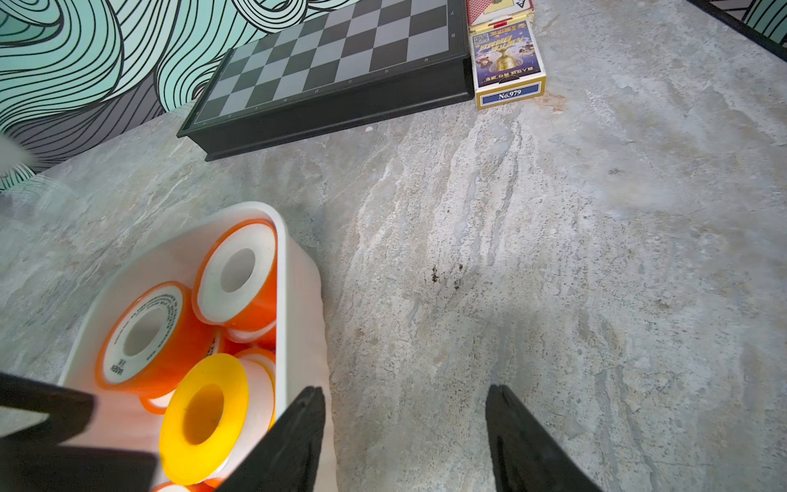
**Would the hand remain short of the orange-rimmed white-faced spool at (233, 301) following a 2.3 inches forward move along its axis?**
yes

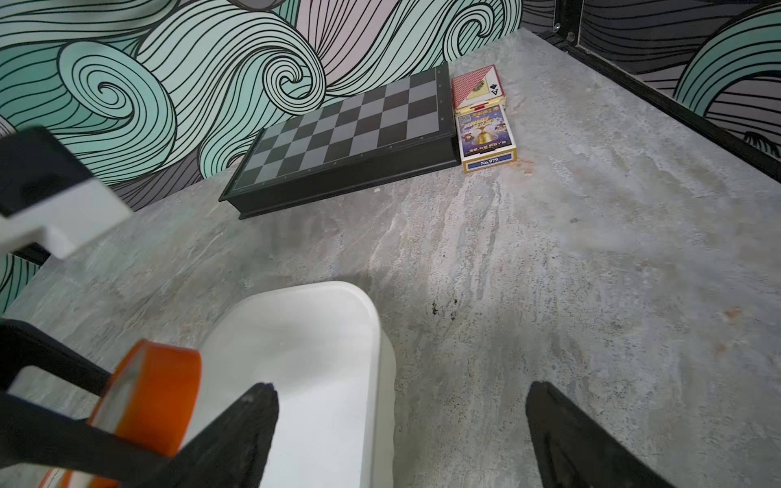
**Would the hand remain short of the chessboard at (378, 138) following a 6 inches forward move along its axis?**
yes

